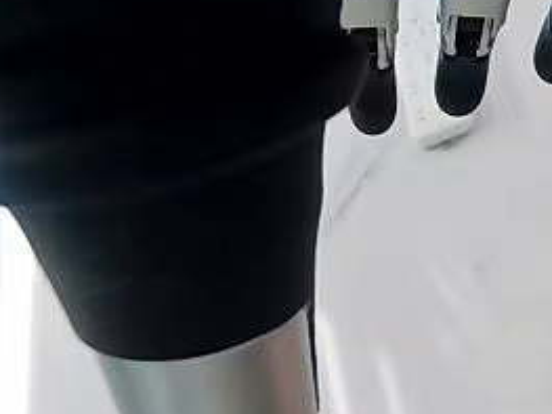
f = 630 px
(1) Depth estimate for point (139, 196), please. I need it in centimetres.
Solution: Depth: 5.4 cm.
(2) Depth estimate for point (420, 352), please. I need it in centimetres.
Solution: Depth: 60.4 cm.
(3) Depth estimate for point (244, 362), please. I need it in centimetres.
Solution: Depth: 6.2 cm.
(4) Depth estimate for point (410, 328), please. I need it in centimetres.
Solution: Depth: 62.3 cm.
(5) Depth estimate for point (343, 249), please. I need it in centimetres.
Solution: Depth: 71.3 cm.
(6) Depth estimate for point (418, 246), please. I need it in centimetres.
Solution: Depth: 66.8 cm.
